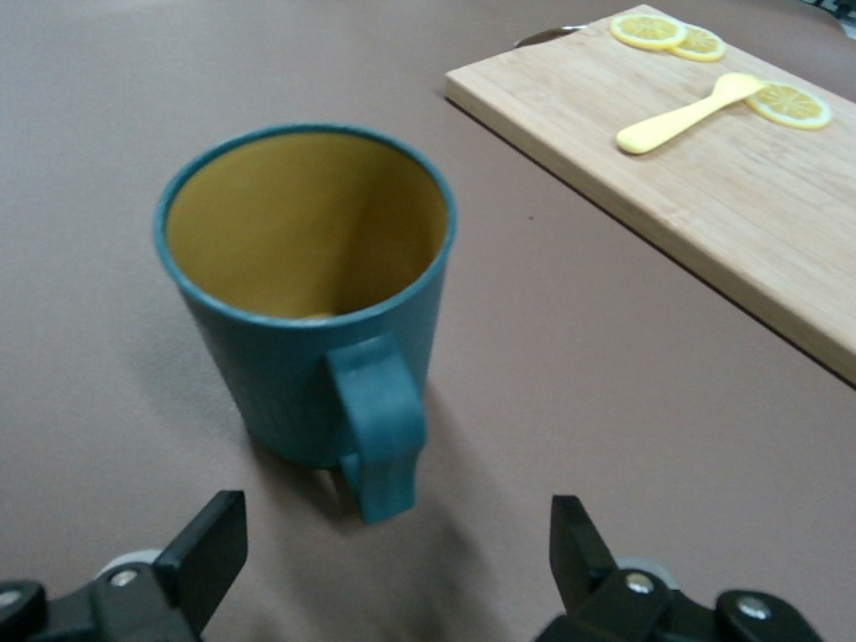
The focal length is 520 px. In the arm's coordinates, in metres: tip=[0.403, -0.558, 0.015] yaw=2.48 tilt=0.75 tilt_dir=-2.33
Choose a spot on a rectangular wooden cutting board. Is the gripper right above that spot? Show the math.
Rectangular wooden cutting board: pixel (746, 199)
Spot straight below the gripper: (399, 522)
Gap right in the picture ≈ 0.195 m
Gap up in the picture ≈ 0.187 m
Picture right, in the arm's axes = (cos(yaw), sin(yaw)) = (cos(2.48), sin(2.48)) = (-0.789, 0.614)
Picture up, in the arm's axes = (-sin(yaw), cos(yaw)) = (-0.614, -0.789)
Move = gap right · picture right + gap up · picture up = 0.195 · (-0.789, 0.614) + 0.187 · (-0.614, -0.789) = (-0.269, -0.028) m
Target = tip + move = (0.403, -0.558) + (-0.269, -0.028) = (0.134, -0.586) m
Distance to move = √((-0.269)² + (-0.028)²) = 0.270 m
Lined up (within 0.02 m)? 0.270 ≥ 0.02, so no
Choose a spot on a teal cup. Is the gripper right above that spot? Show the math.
Teal cup: pixel (304, 237)
Spot straight below the gripper: (399, 522)
Gap right in the picture ≈ -0.041 m
Gap up in the picture ≈ 0.100 m
Picture right, in the arm's axes = (cos(yaw), sin(yaw)) = (cos(2.48), sin(2.48)) = (-0.789, 0.614)
Picture up, in the arm's axes = (-sin(yaw), cos(yaw)) = (-0.614, -0.789)
Move = gap right · picture right + gap up · picture up = -0.041 · (-0.789, 0.614) + 0.100 · (-0.614, -0.789) = (-0.029, -0.104) m
Target = tip + move = (0.403, -0.558) + (-0.029, -0.104) = (0.374, -0.662) m
Distance to move = √((-0.029)² + (-0.104)²) = 0.108 m
Lined up (within 0.02 m)? 0.108 ≥ 0.02, so no
